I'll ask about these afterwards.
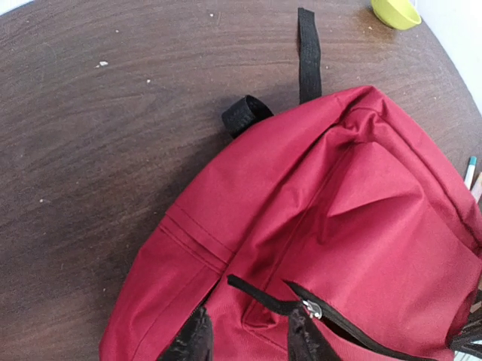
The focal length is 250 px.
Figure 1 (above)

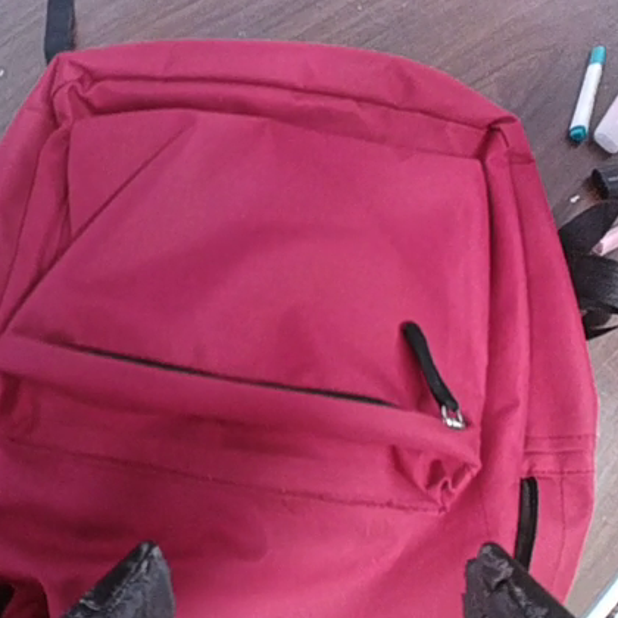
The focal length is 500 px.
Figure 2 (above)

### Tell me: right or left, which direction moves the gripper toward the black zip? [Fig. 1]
Right

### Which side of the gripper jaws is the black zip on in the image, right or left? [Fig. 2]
Right

